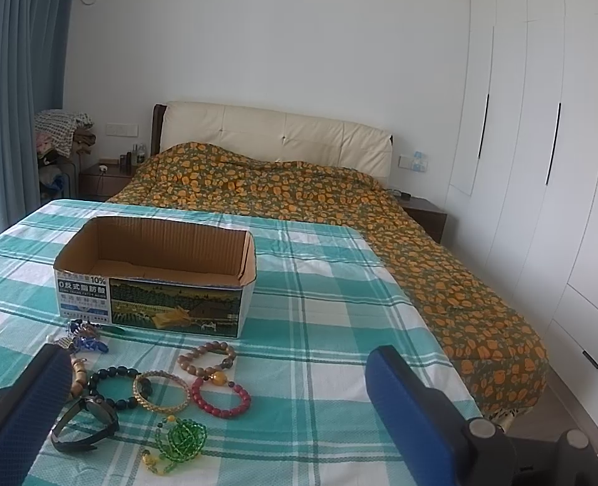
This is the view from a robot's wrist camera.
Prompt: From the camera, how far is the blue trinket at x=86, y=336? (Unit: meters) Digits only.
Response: 0.44

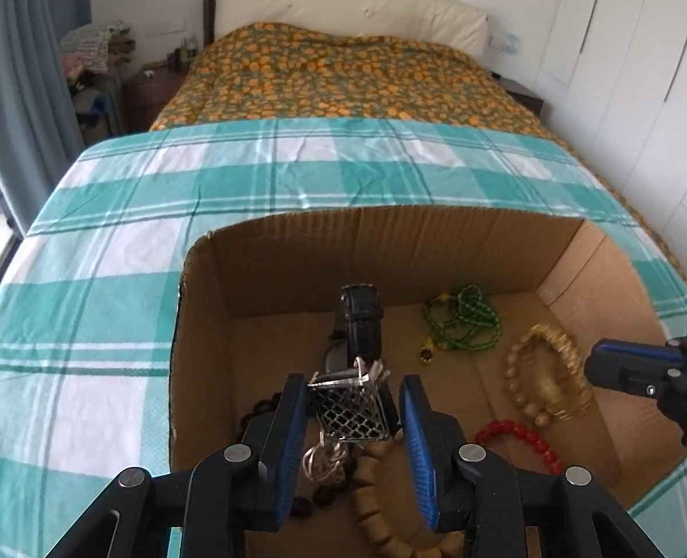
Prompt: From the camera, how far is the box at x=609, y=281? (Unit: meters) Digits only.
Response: 0.23

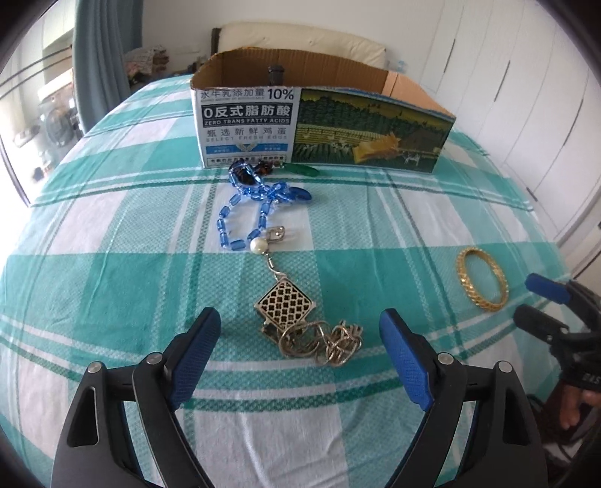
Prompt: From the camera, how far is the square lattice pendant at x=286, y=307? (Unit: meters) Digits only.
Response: 0.12

